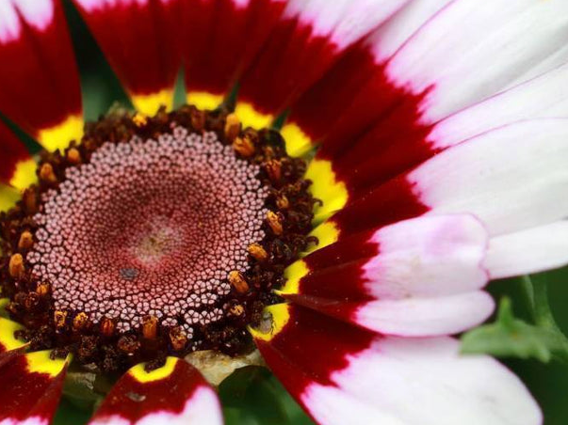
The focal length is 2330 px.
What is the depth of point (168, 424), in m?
0.120
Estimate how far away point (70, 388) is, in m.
0.131
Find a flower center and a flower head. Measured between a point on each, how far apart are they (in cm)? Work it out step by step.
Flower center: pixel (154, 238), depth ~ 14.3 cm
Flower head: pixel (155, 198), depth ~ 14.6 cm
Difference across the image ~ 0.2 cm
Depth difference = 14.6 - 14.3 = 0.3 cm
Total distance = sqrt(difference across the image**2 + depth difference**2) = sqrt(0.2**2 + 0.3**2) = 0.4 cm
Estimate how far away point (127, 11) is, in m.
0.147
